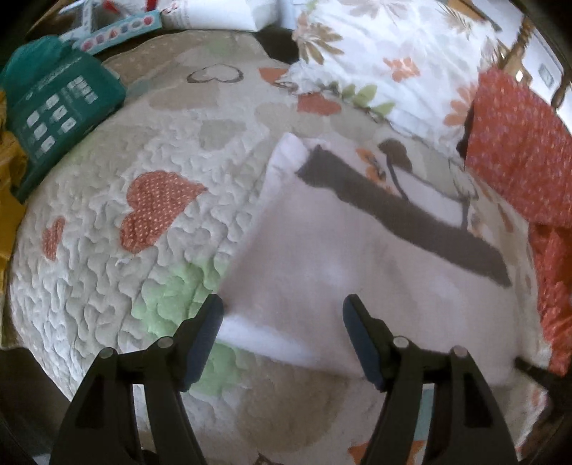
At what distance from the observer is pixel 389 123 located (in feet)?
1.166

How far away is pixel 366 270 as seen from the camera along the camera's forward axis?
17.7 centimetres

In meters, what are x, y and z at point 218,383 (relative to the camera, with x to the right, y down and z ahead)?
(-0.046, 0.102, 0.127)

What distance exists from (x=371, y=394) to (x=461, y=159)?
52.5cm

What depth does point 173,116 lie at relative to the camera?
9.33 inches

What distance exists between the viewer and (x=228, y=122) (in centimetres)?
25.5

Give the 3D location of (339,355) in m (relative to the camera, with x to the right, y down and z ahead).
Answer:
(0.039, 0.080, 0.134)

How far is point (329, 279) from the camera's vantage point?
0.164 m

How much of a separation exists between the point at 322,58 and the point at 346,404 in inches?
20.52

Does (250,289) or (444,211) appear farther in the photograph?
(444,211)

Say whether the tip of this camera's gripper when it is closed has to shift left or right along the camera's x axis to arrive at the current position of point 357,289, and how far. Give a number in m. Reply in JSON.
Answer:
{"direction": "right", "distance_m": 0.059}

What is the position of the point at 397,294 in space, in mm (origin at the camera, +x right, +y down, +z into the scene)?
(103, 49, 174)

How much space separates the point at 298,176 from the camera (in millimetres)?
210

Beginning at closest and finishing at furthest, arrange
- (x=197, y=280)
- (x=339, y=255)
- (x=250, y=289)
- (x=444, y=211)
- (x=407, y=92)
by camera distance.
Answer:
(x=250, y=289) → (x=197, y=280) → (x=339, y=255) → (x=444, y=211) → (x=407, y=92)

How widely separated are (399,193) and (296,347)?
24.5 cm

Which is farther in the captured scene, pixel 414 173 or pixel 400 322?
pixel 414 173

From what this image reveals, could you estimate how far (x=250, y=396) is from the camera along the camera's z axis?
0.417 feet

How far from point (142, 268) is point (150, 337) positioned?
2.15 inches

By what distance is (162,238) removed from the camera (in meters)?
0.163

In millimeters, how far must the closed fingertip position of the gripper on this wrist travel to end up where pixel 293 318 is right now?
20

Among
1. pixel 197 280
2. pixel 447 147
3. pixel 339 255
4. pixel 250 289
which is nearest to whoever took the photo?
pixel 250 289

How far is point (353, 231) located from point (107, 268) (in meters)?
0.221

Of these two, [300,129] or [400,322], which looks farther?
[300,129]

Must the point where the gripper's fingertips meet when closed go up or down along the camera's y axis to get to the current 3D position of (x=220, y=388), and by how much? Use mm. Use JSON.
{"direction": "down", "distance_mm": 71}

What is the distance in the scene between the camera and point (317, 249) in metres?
0.174

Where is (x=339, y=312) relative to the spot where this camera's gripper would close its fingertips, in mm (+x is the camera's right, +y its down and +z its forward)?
(41, 18, 21)

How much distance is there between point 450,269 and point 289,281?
0.198m
